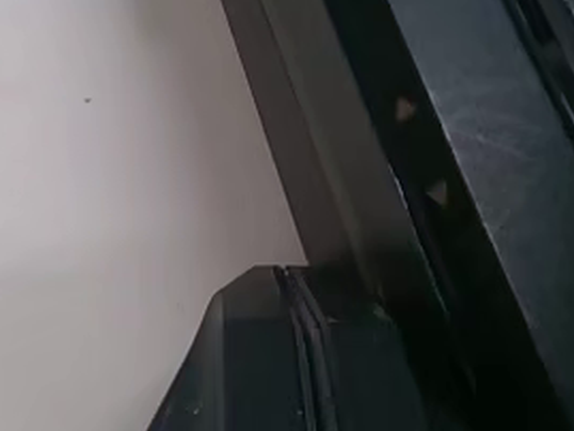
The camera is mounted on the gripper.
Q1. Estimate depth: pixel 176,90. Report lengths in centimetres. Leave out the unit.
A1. 11.3

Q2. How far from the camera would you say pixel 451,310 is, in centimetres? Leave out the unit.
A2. 7.1

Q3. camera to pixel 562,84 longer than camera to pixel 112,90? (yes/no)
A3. no

